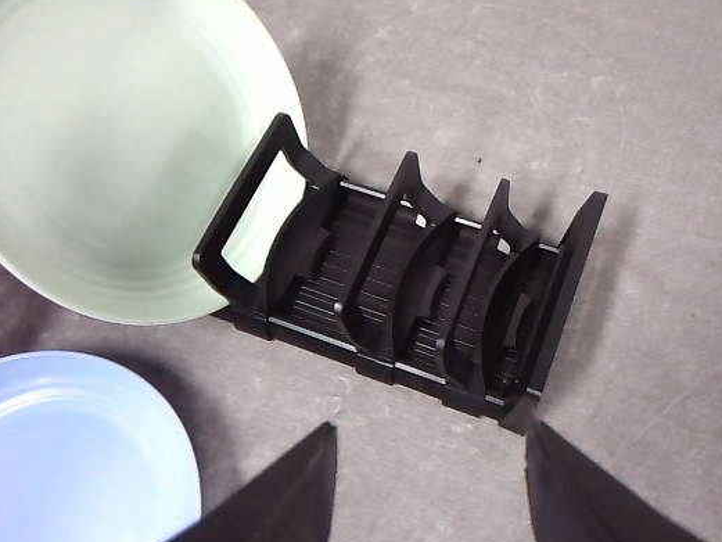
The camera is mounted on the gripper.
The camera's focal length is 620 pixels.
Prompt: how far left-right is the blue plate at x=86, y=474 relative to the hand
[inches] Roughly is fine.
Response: 8 in to the left

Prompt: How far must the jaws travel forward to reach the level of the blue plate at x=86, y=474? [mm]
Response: Around 186 mm

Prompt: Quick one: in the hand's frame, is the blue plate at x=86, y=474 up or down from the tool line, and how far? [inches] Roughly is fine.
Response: 6 in down

